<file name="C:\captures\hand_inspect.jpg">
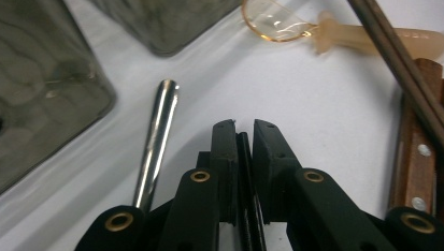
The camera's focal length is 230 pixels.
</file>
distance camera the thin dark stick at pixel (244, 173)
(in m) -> 0.093 meters
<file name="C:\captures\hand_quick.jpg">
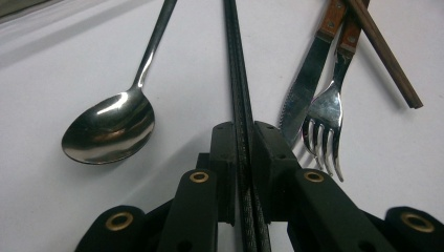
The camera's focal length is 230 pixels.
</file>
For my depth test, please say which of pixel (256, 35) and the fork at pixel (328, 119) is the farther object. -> pixel (256, 35)
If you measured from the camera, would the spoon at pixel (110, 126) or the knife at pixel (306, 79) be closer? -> the spoon
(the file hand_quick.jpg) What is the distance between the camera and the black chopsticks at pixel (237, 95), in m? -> 0.137 meters
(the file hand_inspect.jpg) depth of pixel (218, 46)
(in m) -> 0.140 meters
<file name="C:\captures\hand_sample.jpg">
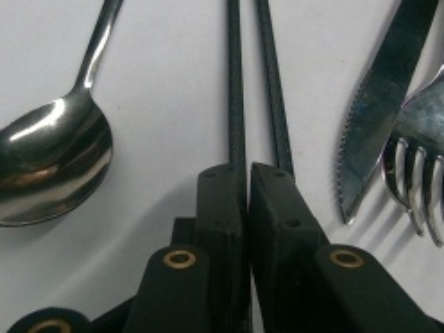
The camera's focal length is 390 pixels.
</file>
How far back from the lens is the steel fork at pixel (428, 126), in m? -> 0.131 meters
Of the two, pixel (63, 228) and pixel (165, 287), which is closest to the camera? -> pixel (165, 287)
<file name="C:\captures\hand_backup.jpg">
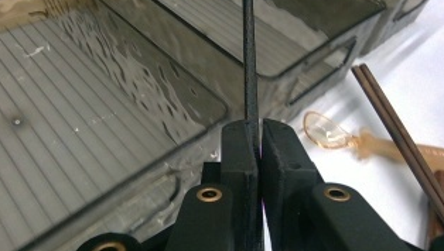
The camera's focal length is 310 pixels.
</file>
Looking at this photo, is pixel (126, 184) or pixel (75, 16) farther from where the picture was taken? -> pixel (75, 16)
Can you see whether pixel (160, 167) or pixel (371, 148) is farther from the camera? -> pixel (371, 148)
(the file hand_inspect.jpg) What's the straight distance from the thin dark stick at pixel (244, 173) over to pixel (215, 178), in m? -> 0.028 meters
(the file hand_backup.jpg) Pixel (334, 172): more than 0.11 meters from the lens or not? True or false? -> true
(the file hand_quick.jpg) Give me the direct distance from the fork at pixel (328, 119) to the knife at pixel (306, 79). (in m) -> 0.030 meters
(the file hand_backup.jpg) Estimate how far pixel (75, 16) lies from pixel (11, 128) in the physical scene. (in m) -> 0.101 meters
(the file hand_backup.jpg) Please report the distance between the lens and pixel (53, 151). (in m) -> 0.209 meters
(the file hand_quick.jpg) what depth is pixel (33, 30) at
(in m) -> 0.136 meters
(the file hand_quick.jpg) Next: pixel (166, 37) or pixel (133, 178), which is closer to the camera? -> pixel (133, 178)
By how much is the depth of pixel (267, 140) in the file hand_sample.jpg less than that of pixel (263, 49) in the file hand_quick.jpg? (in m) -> 0.035 meters
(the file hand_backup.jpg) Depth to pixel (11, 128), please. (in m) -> 0.216 meters
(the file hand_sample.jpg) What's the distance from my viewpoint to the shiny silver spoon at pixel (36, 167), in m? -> 0.094 meters
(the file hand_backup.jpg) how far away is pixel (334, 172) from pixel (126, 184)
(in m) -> 0.163 meters
